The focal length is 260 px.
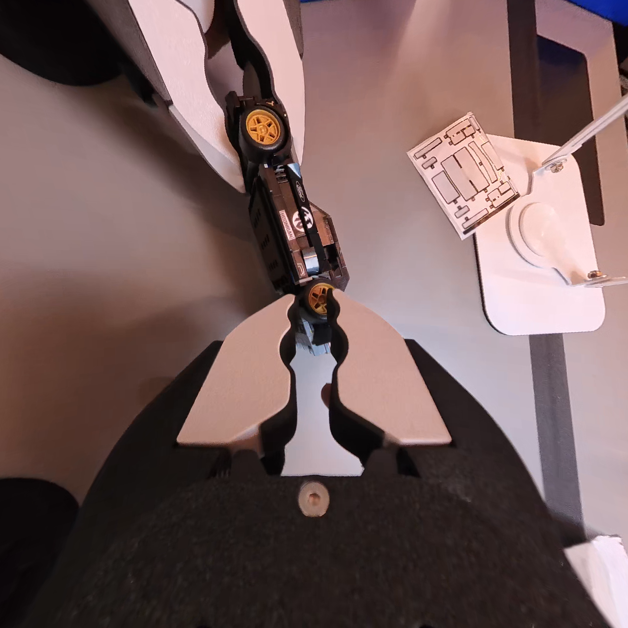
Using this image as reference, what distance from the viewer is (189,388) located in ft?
0.252

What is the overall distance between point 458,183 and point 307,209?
0.208 metres

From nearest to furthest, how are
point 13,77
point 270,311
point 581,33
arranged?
point 270,311, point 13,77, point 581,33

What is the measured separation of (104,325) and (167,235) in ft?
0.263

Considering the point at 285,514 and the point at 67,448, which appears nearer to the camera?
the point at 285,514

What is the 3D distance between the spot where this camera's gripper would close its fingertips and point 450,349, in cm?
17.7

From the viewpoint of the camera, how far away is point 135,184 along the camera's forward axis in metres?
0.206

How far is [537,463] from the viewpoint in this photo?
10.28 inches

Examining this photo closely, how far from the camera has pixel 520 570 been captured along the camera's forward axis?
41 mm

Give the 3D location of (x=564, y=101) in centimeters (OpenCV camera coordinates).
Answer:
(32.7, -27.8, 34.4)

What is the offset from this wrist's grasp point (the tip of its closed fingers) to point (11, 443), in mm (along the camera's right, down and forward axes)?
(-192, 90, 23)

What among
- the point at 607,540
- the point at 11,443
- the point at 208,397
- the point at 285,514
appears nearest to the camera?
the point at 285,514

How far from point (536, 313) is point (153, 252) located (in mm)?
372

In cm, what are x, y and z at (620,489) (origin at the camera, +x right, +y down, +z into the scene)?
(32.8, 18.8, 28.2)

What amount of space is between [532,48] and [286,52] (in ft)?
1.332

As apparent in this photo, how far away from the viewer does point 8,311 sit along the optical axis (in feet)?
0.578

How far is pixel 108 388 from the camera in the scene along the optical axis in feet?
0.604

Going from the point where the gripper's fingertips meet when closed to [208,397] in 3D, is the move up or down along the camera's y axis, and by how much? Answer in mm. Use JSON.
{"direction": "down", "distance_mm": 32}

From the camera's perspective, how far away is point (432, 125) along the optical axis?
285 millimetres

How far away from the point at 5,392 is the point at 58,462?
57 millimetres

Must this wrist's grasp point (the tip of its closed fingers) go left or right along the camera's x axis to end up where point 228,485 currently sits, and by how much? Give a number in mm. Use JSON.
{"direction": "left", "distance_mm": 16}

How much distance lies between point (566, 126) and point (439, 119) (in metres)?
0.196

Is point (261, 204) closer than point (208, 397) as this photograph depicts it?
No

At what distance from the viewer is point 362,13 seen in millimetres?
281

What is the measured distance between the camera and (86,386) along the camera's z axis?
18.1 centimetres

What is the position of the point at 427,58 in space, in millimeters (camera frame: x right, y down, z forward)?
(128, -287, 296)

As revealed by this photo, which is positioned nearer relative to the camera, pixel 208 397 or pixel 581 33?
pixel 208 397
